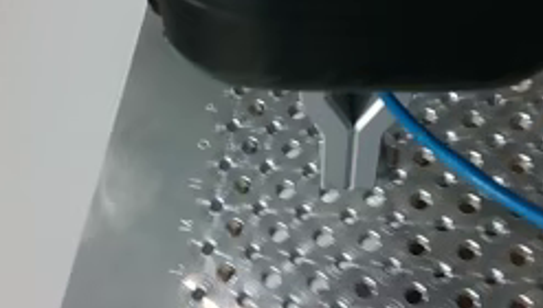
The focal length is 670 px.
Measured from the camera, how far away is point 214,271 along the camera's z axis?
0.957 feet

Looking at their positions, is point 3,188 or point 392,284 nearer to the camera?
point 392,284

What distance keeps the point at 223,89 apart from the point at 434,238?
0.12 m

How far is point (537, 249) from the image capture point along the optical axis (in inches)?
10.44

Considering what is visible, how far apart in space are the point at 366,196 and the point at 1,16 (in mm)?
245

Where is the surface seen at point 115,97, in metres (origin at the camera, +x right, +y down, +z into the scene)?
(-0.082, -0.029, 0.353)

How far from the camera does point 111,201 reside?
0.32 meters

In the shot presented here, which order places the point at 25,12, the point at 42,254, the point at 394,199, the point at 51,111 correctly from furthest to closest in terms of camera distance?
the point at 25,12
the point at 51,111
the point at 42,254
the point at 394,199

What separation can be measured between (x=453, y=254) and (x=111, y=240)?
151 millimetres

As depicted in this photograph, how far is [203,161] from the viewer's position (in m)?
0.32

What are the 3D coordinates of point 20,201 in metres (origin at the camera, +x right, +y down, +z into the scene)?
(-0.124, 0.023, 0.339)

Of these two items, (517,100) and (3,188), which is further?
(3,188)

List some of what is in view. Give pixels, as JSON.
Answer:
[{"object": "blue cable", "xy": [528, 214]}]

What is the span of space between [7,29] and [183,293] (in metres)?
0.20

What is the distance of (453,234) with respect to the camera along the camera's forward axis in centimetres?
27.5

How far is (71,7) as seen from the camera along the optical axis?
1.266 feet

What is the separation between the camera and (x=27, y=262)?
1.062 feet

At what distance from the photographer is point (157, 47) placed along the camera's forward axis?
1.139ft
